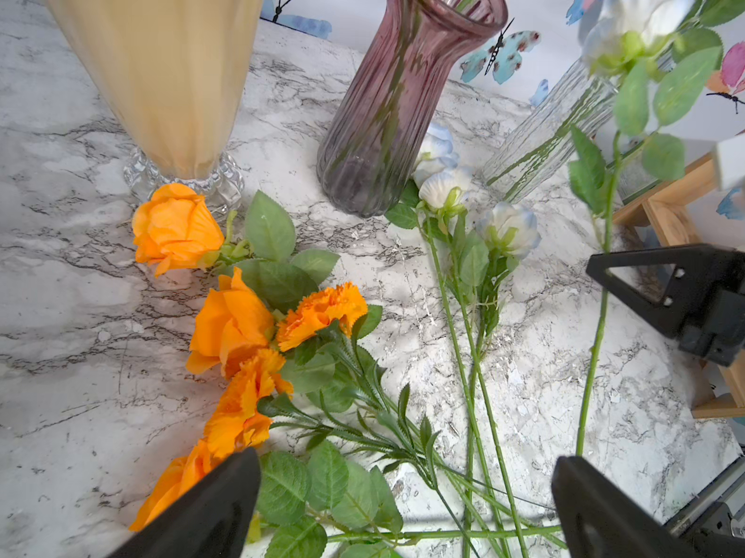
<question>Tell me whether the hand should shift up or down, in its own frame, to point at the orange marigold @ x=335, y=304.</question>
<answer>down</answer>
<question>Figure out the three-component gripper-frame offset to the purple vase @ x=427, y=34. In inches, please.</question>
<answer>right: 0.6, up: 5.3 and forward: 7.9</answer>
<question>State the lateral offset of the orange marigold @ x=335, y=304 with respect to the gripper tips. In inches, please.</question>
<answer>left: 2.0</answer>
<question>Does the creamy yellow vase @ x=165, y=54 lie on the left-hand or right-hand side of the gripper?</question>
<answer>left</answer>
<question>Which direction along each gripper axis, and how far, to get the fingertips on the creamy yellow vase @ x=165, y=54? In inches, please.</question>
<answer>left: 4.8, up: 4.5 and forward: 5.2</answer>
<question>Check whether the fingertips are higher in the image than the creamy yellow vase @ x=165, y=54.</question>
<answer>no</answer>
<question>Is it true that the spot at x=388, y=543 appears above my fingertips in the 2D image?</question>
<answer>no</answer>
